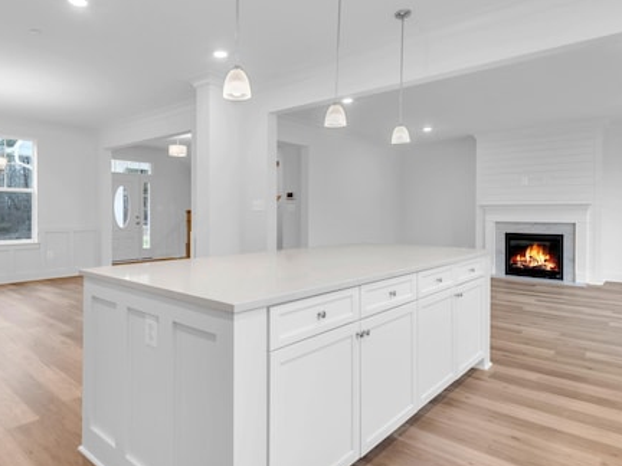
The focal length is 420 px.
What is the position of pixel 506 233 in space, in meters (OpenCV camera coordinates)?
(3.40, 0.00, 8.03)

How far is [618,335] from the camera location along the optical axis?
176 inches

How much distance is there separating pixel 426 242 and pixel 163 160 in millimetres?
6134

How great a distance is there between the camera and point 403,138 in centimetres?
359

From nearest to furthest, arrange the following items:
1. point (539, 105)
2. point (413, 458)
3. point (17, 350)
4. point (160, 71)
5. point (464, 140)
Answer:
point (413, 458) < point (17, 350) < point (160, 71) < point (539, 105) < point (464, 140)

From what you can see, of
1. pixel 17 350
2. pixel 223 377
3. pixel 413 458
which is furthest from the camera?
pixel 17 350

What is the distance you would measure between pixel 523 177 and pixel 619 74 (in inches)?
119

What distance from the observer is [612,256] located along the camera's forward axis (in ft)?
24.7

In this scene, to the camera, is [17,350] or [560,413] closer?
[560,413]

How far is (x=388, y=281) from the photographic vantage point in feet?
7.19

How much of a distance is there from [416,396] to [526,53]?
2.54 metres

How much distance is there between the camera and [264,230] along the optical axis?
4.72 m

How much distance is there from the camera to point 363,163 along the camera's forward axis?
27.2 ft

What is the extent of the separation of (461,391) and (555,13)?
2.69 m

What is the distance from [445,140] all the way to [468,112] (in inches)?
100

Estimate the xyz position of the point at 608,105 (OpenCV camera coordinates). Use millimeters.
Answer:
(3932, -1727, 6167)

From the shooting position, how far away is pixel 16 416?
2.33m

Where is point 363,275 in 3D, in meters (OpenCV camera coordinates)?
(0.23, 0.19, 2.02)

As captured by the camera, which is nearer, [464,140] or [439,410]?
[439,410]

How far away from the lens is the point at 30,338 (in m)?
3.62

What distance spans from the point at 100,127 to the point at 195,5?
16.4 ft

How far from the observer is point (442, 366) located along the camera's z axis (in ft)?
9.18

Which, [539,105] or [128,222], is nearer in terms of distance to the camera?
[539,105]
